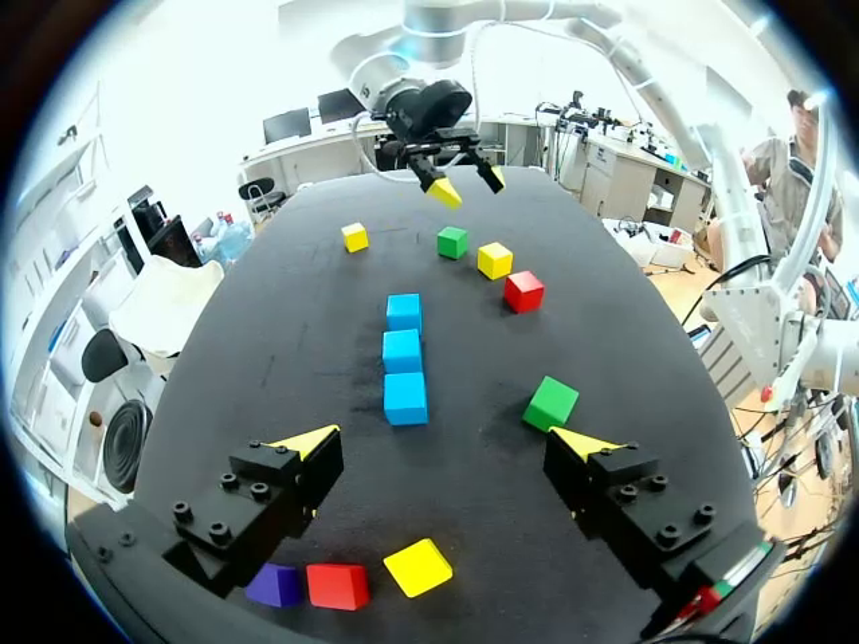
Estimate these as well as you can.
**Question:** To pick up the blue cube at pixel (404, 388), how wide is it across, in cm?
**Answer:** Approximately 3.2 cm.

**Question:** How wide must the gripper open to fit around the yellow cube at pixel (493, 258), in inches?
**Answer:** Approximately 1.6 in.

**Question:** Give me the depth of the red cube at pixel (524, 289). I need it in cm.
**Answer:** Approximately 27.9 cm.

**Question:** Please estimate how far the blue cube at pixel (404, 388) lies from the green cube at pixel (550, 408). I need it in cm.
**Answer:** Approximately 11.0 cm.

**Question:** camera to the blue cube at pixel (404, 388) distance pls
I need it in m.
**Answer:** Approximately 0.208 m.

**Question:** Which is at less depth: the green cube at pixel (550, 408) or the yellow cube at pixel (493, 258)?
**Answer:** The green cube.

